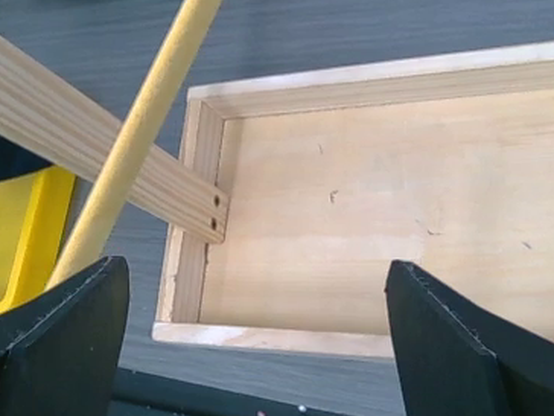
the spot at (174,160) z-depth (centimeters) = 48.0
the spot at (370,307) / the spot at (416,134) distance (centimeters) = 15.2
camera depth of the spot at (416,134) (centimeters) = 51.3
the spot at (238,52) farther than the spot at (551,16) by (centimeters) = 11.7
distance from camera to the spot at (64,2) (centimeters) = 75.3
